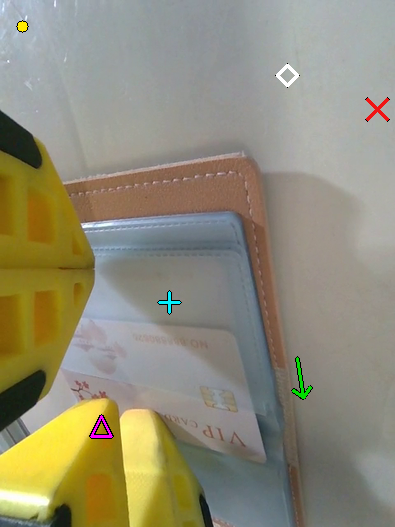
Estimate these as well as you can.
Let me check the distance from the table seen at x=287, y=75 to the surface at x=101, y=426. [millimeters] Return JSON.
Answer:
{"answer_mm": 98}
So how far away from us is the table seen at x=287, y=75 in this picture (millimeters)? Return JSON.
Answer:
{"answer_mm": 61}
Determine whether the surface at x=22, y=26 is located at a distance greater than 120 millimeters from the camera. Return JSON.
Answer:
{"answer": false}
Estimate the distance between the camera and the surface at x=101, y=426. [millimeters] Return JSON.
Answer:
{"answer_mm": 90}
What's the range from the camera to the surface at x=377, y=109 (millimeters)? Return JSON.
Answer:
{"answer_mm": 58}
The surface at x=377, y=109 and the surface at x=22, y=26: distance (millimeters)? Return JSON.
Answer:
{"answer_mm": 88}
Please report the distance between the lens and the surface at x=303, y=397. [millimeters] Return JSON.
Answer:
{"answer_mm": 97}
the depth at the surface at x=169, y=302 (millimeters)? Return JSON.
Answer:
{"answer_mm": 91}
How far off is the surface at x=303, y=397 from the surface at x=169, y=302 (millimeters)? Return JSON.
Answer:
{"answer_mm": 50}
